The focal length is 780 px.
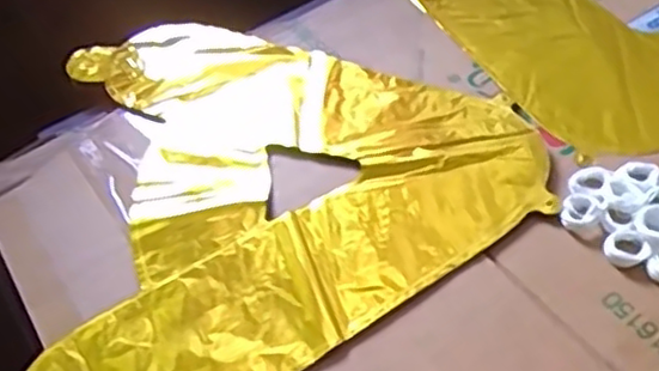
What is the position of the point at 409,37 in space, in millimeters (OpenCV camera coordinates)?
(68, -126, 656)

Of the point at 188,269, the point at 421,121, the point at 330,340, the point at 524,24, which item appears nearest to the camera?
the point at 330,340

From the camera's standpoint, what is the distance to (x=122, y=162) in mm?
606

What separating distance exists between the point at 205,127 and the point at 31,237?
0.148 metres

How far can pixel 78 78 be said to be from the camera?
0.708 metres

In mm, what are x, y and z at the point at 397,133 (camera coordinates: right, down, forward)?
(50, -38, 571)

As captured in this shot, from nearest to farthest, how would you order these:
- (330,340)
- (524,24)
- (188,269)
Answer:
1. (330,340)
2. (188,269)
3. (524,24)

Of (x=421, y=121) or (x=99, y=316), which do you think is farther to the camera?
(x=421, y=121)

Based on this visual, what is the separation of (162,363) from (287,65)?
0.889 ft

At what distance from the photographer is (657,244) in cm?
46.8

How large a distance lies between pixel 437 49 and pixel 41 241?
1.116ft

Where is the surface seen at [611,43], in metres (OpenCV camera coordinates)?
(0.227, -0.114, 0.608)

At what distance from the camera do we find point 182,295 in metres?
0.509

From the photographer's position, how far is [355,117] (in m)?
0.588

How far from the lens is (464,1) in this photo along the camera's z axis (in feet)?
2.272

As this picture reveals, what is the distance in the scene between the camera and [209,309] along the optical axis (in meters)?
0.495

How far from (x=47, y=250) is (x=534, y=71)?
388mm

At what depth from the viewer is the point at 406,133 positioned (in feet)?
1.864

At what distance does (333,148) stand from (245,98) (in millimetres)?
105

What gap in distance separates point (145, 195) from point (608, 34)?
0.383 m

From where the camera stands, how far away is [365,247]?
502mm

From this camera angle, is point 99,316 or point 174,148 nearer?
point 99,316

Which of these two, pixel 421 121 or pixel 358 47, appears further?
pixel 358 47
